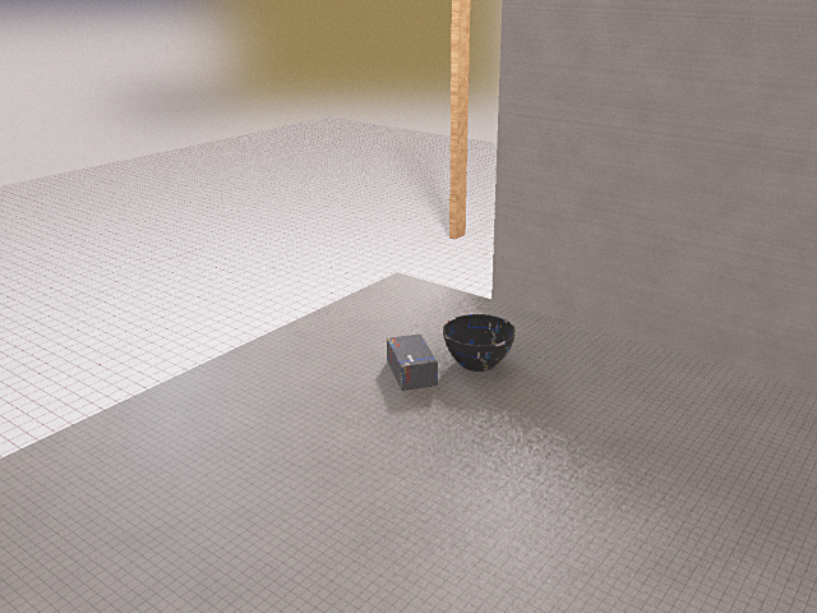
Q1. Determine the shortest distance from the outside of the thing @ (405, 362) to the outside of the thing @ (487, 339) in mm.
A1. 20

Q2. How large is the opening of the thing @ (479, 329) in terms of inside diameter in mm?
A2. 79

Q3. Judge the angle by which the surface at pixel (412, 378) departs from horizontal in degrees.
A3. 90

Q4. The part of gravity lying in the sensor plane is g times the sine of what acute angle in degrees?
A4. 66

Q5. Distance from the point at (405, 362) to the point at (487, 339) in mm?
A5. 125

